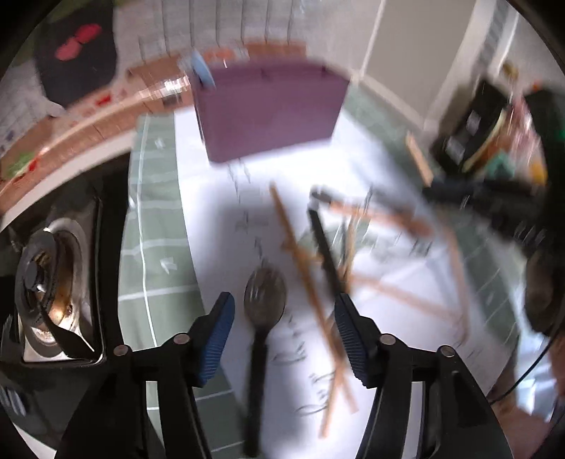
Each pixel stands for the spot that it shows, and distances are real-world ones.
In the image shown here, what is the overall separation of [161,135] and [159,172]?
85 mm

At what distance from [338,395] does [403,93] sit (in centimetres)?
46.4

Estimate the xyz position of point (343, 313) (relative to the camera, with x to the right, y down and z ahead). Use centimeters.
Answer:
(3.0, 3.7, 10.2)

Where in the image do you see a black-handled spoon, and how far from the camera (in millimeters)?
[263, 300], 169 millimeters

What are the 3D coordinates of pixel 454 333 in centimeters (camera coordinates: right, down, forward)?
(19.2, 10.7, 17.0)

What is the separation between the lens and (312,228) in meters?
0.217

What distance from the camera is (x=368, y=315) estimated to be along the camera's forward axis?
0.175 meters

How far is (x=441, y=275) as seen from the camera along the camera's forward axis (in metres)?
0.201

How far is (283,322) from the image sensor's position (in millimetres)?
168

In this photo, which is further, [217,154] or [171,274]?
[217,154]

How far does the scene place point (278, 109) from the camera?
0.683 ft

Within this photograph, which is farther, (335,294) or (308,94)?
(308,94)

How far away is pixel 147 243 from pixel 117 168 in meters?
0.161

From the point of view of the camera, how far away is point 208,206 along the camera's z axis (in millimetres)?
216

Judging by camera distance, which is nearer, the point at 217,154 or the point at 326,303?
the point at 326,303

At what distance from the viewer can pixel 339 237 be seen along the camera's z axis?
21.5 centimetres

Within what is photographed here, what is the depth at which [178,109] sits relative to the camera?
11.64 inches

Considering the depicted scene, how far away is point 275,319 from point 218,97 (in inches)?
8.07
